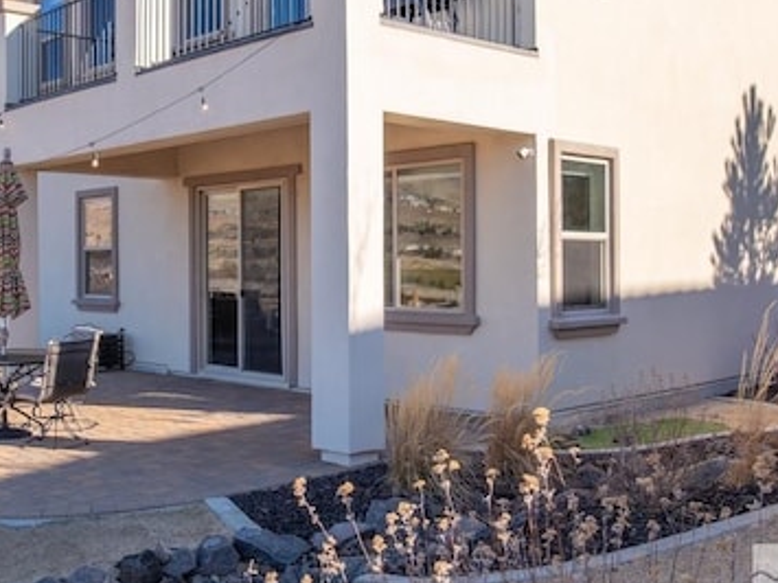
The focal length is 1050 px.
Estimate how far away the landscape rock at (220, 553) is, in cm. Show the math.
Endpoints: (196, 556), (239, 556)
Actual size ≈ 23.9 cm
Apparent size = 239 - 196 = 43 px
Distance = focal length * actual size / apparent size = 1050 * 23.9 / 43 = 583.6 cm
